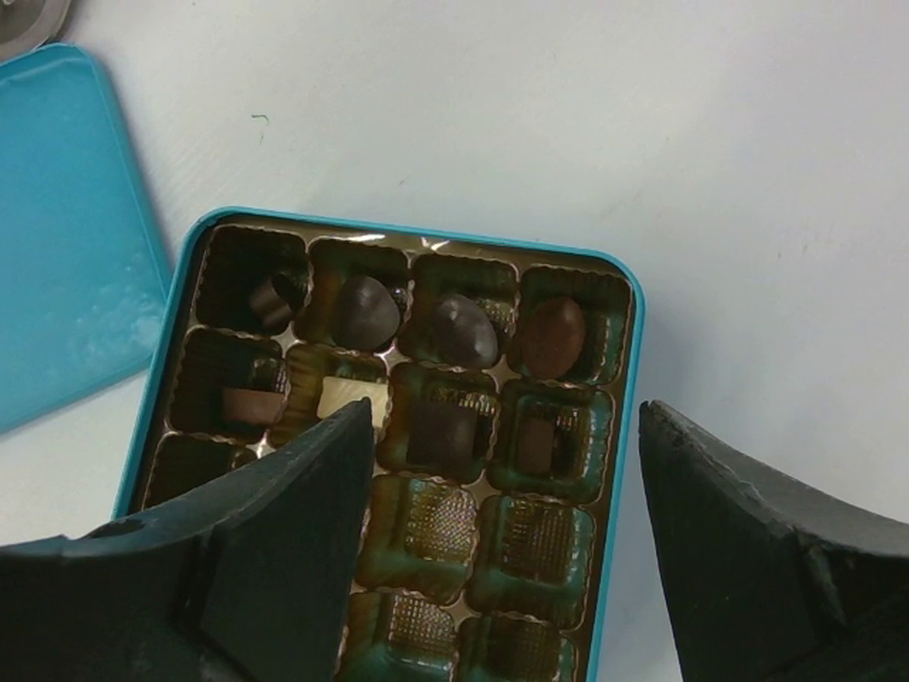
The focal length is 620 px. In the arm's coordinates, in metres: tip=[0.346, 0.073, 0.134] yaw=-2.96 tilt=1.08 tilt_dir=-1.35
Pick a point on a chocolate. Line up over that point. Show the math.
Chocolate: at (462, 327)
Where the gripper would land: (528, 432)
Gap right in the image ≈ -0.026 m
Gap up in the image ≈ 0.042 m
Image right, in the arm's axes = (cos(yaw), sin(yaw)) = (cos(-2.96), sin(-2.96)) = (-0.984, -0.181)
Image up, in the arm's axes = (-sin(yaw), cos(yaw)) = (0.181, -0.984)
Move = gap right × image right + gap up × image up = -0.026 × (-0.984, -0.181) + 0.042 × (0.181, -0.984) = (0.033, -0.037) m
Target = tip + move = (0.346, 0.073) + (0.033, -0.037) = (0.379, 0.036) m
Length of the move = √(0.033² + (-0.037)²) = 0.050 m
Lined up already (within 0.02 m)? 0.050 ≥ 0.02, so no
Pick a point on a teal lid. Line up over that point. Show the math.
Teal lid: at (39, 262)
Where the gripper would land: (528, 432)
Gap right in the image ≈ -0.250 m
Gap up in the image ≈ 0.089 m
Image right, in the arm's axes = (cos(yaw), sin(yaw)) = (cos(-2.96), sin(-2.96)) = (-0.984, -0.181)
Image up, in the arm's axes = (-sin(yaw), cos(yaw)) = (0.181, -0.984)
Move = gap right × image right + gap up × image up = -0.250 × (-0.984, -0.181) + 0.089 × (0.181, -0.984) = (0.262, -0.042) m
Target = tip + move = (0.346, 0.073) + (0.262, -0.042) = (0.608, 0.031) m
Length of the move = √(0.262² + (-0.042)²) = 0.265 m
Lined up already (within 0.02 m)? 0.265 ≥ 0.02, so no
